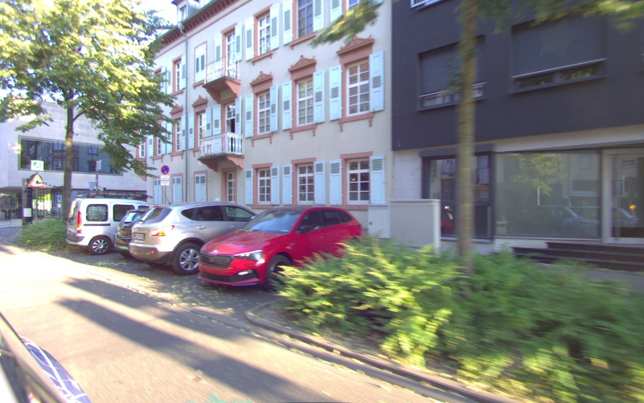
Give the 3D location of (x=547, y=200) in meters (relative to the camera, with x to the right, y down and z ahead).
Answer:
(5.95, 0.01, 8.64)

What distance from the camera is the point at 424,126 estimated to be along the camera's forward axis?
9988mm

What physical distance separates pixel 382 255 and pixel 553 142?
203 inches

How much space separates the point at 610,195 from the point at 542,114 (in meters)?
2.54

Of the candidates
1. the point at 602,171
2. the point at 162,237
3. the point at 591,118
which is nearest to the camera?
the point at 162,237

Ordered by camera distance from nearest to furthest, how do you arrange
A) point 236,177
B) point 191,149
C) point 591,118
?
point 591,118 → point 236,177 → point 191,149

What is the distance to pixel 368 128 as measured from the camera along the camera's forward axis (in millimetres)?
11472

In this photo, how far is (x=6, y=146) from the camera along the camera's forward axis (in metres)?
28.3

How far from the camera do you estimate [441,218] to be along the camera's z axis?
7.61m

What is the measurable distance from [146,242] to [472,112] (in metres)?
6.62

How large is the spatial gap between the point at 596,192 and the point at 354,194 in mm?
6795

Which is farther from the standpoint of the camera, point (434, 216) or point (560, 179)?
point (560, 179)

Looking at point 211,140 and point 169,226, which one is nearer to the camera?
point 169,226

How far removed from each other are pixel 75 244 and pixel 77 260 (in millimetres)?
776

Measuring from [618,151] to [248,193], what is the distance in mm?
12852

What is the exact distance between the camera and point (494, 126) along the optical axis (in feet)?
28.8

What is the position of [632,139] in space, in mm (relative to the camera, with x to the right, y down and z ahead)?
(6840, -1290, 7264)

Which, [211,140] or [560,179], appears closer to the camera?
[560,179]

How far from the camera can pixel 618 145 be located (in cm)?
812

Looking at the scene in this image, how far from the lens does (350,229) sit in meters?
7.94

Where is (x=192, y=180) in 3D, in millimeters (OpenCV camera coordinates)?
(-6914, -1100, 18624)

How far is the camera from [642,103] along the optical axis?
6.98m

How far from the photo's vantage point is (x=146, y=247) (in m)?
7.00
